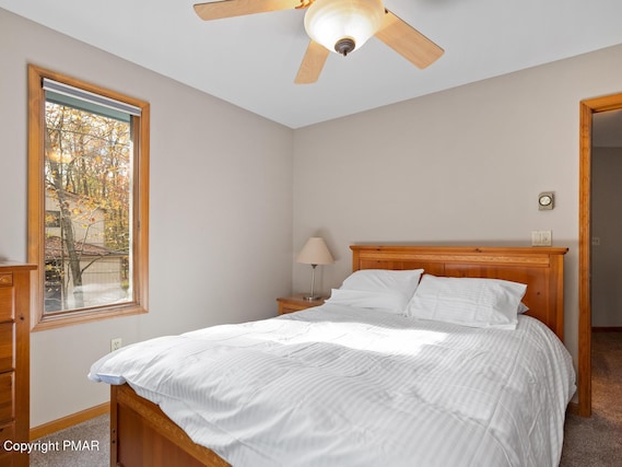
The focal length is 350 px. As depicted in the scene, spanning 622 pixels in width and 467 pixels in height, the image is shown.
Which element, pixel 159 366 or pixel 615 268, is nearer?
pixel 159 366

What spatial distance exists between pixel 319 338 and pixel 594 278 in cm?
476

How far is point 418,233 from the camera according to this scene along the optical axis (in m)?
3.11

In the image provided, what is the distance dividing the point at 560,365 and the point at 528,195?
122cm

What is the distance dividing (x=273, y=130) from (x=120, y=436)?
9.78 feet

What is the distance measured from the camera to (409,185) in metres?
3.17

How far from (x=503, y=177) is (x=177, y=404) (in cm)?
264

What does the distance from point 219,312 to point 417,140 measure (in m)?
2.33

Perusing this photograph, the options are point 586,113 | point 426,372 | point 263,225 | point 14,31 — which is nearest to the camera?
point 426,372

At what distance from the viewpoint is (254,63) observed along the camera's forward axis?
254cm

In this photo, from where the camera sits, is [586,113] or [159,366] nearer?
[159,366]

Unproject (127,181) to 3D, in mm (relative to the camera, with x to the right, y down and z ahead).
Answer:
(-1370, -391, 2620)

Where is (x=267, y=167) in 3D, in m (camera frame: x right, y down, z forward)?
(-0.46, -0.68, 3.68)

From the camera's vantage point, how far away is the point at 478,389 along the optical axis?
1175mm

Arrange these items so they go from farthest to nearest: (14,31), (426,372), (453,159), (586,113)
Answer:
(453,159)
(586,113)
(14,31)
(426,372)

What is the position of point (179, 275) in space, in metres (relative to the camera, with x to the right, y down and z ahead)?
(-1.06, 0.34, 2.84)

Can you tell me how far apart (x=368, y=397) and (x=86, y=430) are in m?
2.02

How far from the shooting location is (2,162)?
196 cm

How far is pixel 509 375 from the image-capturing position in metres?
1.37

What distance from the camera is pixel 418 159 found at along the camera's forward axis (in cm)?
313

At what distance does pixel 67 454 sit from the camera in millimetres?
1937

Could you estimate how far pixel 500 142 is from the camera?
272cm

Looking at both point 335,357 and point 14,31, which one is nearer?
point 335,357
